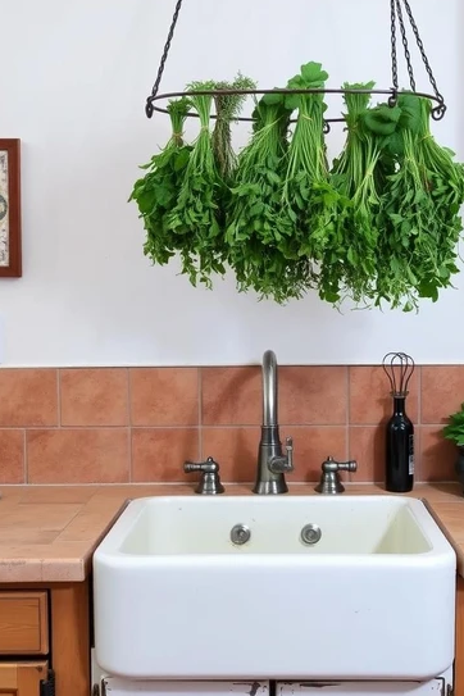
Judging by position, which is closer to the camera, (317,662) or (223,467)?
(317,662)

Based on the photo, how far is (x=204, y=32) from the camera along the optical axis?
7.67 feet

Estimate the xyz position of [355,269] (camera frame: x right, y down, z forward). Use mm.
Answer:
(227, -143, 1834)

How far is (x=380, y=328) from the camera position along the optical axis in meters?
2.38

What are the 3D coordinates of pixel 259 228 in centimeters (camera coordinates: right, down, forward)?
(5, -21, 177)

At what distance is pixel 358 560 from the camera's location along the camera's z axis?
1.77m

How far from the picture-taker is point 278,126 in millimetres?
1861

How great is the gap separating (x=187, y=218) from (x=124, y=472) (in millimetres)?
794

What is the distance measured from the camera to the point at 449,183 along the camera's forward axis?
181 cm

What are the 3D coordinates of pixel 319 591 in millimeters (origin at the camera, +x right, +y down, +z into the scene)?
(156, 432, 1768)

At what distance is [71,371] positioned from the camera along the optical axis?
2389mm

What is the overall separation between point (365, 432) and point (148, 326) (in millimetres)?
576

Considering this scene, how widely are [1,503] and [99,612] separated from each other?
535 millimetres

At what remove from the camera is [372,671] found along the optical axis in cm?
178

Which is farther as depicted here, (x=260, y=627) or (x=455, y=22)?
(x=455, y=22)

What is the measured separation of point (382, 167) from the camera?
1.85 m

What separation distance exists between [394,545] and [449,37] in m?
1.17

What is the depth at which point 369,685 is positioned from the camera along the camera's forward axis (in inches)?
71.3

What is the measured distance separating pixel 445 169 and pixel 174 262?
778 millimetres

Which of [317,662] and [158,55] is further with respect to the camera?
[158,55]

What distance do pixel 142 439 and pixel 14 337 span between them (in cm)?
39
